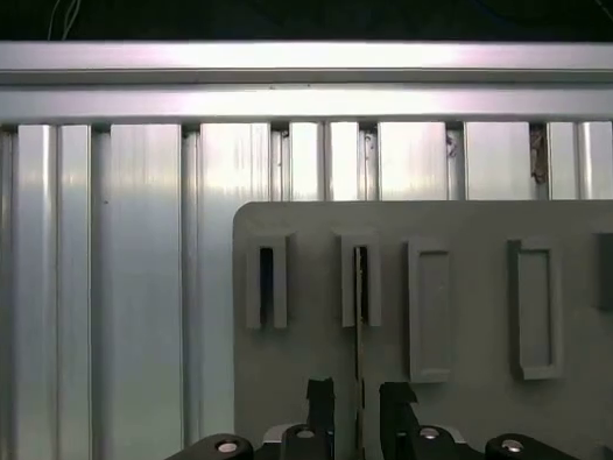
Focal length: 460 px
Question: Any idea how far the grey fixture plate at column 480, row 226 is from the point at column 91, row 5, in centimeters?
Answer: My estimate is 112.9 cm.

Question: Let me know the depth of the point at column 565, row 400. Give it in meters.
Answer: The point at column 565, row 400 sits about 0.198 m away.

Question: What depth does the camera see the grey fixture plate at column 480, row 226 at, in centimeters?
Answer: Roughly 19.9 cm from the viewpoint.

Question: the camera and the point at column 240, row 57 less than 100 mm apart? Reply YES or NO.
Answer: NO

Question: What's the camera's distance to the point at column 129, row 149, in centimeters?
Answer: Roughly 20.9 cm from the viewpoint.

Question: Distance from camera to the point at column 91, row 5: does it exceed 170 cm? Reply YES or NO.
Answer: NO

